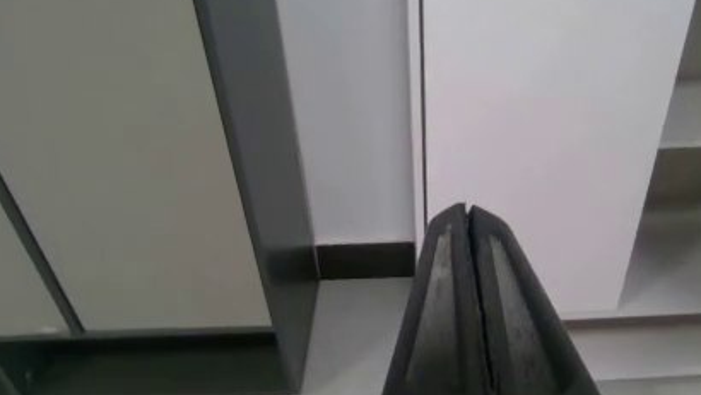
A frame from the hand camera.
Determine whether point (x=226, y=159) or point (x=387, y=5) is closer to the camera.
Weighing point (x=226, y=159) against point (x=387, y=5) for camera distance, the nearer is point (x=226, y=159).

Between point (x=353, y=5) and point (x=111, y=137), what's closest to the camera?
For point (x=353, y=5) versus point (x=111, y=137), closer to the camera is point (x=111, y=137).

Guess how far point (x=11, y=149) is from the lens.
The picture puts point (x=11, y=149) at a depth of 59 centimetres.

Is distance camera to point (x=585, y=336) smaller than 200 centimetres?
Yes.

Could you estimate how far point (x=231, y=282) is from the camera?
Measured from the camera, point (x=231, y=282) is 66 centimetres away.

